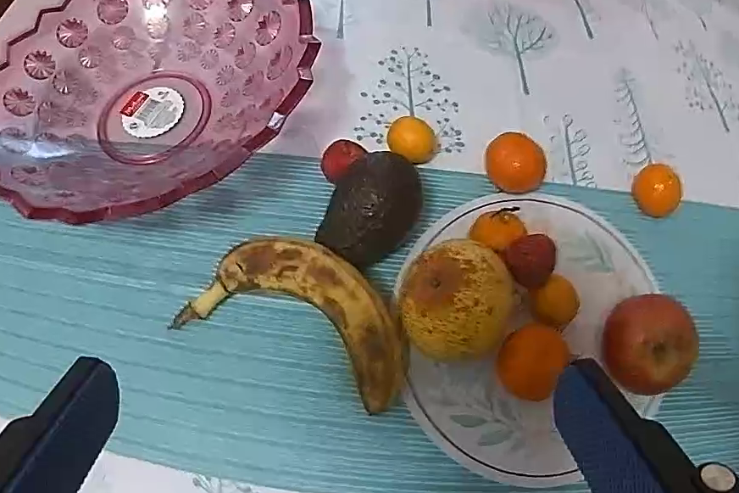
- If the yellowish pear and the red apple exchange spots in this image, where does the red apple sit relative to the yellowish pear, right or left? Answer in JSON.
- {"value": "left"}
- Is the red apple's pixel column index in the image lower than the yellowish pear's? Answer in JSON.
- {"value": "no"}
